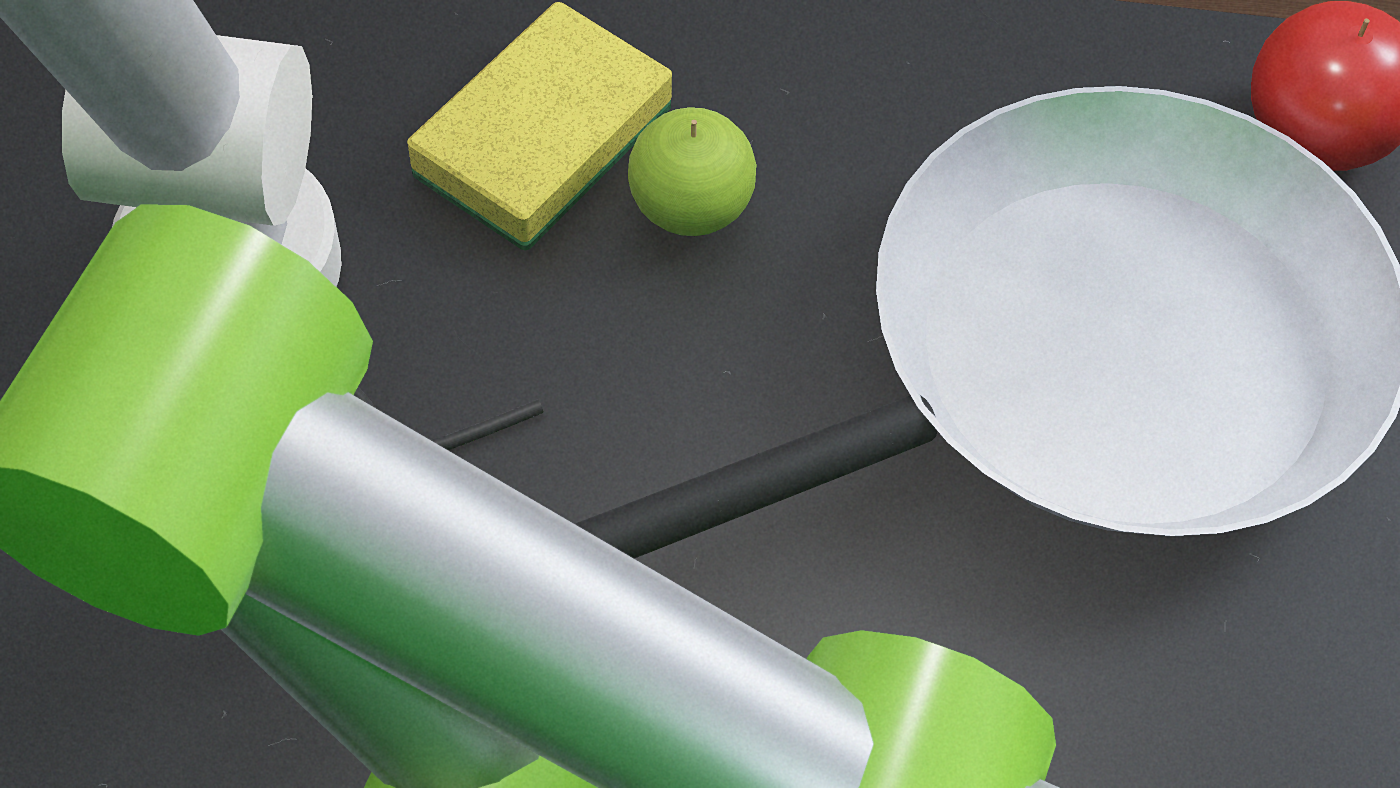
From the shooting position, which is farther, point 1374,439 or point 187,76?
point 1374,439

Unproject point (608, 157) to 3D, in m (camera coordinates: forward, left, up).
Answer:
(1.037, 0.044, 0.114)

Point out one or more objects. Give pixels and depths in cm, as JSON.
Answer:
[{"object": "sponge", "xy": [540, 125], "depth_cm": 102.5}]

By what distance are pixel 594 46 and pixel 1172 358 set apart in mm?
315

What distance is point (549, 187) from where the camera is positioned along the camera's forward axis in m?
1.007

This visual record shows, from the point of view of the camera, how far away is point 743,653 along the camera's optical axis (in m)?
0.605

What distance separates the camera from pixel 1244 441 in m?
0.974

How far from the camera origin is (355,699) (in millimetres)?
629

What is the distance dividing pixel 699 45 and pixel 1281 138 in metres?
0.290

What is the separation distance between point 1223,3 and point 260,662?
1867 millimetres

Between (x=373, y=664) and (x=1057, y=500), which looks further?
(x=1057, y=500)

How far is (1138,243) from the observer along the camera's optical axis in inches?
40.49

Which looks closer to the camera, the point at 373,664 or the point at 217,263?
the point at 217,263

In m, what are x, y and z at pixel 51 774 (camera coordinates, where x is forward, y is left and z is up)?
(0.883, 0.266, -0.156)

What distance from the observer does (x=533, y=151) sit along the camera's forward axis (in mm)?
1017

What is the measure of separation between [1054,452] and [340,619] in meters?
0.470

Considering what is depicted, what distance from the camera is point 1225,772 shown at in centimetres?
89.6

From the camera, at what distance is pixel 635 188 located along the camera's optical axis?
39.47 inches
